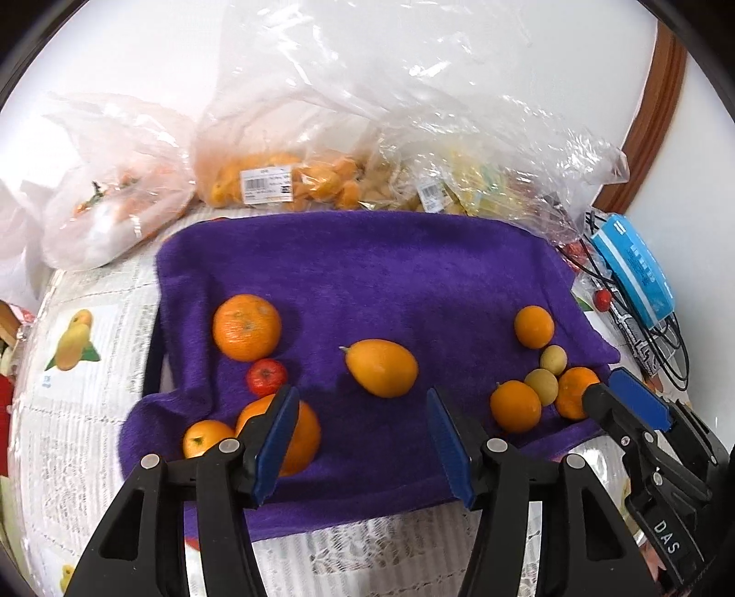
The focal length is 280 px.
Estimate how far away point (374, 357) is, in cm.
15.9
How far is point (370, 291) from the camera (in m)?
0.22
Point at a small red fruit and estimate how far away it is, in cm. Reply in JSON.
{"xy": [266, 377], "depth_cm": 15.0}
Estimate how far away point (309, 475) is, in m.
0.14
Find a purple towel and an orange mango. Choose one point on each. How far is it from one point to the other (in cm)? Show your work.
Purple towel: at (367, 271), depth ≈ 22.7 cm
Orange mango: at (381, 368), depth ≈ 15.7 cm
Difference across the image ≈ 6.7 cm
Depth difference = 22.7 - 15.7 = 7.0 cm
Total distance = √(difference across the image² + depth difference²) = √(6.7² + 7.0²) = 9.7 cm
